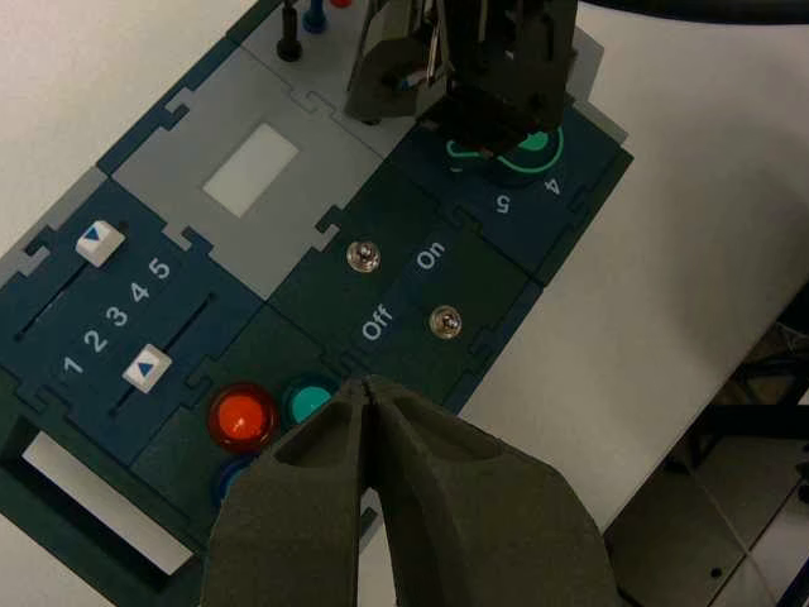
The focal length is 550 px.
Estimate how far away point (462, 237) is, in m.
0.29
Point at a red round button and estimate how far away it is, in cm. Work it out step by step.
Pixel: (243, 405)
Opposite edges: (242, 383), (242, 452)
Size in the image = 452 − 383 = 69 px
Physical size ≈ 3.1 cm
Depth = focal length × physical size ÷ size in the image = 550 × 3.1 ÷ 69 = 24.7 cm
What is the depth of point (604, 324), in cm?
35.5
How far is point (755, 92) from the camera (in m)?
0.39
